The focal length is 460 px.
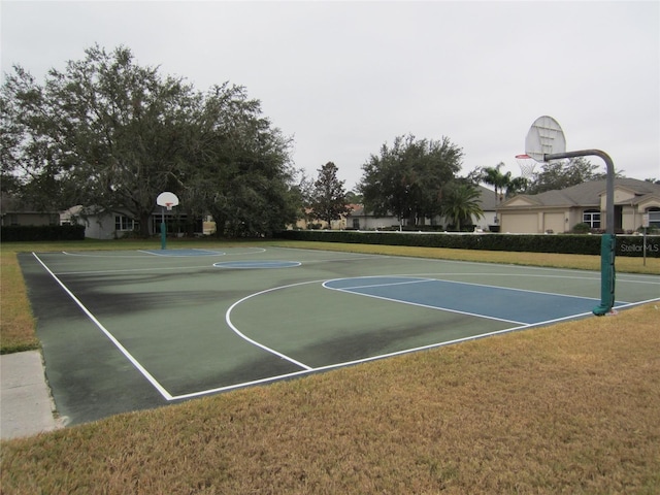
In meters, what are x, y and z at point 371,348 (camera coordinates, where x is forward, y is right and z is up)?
(6.28, 0.57, -1.38)

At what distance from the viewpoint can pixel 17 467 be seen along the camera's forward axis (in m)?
3.06

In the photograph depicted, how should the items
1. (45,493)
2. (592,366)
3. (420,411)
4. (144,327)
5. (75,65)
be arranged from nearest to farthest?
(45,493)
(420,411)
(592,366)
(144,327)
(75,65)

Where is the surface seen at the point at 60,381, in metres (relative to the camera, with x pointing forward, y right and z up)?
(5.10, -3.01, -1.49)

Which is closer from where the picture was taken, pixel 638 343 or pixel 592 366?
pixel 592 366

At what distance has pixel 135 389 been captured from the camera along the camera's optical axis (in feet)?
15.8

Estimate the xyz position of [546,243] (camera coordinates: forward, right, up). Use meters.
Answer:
(24.52, 11.60, 0.19)

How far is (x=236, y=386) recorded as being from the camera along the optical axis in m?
4.81

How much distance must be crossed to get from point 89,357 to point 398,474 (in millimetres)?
4776

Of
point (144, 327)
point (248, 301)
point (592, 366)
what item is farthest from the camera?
point (248, 301)

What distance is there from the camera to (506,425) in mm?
3572

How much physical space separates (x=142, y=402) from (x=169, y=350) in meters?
1.92

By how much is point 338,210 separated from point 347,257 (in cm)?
4425

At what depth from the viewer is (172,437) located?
3.48m

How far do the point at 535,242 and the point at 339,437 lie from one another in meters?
24.3

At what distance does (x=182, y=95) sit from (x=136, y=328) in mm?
34633

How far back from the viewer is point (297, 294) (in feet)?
36.6

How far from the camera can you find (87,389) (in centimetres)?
483

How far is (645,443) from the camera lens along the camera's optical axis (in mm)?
3273

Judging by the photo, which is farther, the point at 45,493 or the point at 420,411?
the point at 420,411

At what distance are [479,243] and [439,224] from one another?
103 ft

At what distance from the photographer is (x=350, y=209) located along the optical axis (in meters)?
70.0

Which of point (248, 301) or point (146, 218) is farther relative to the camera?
point (146, 218)
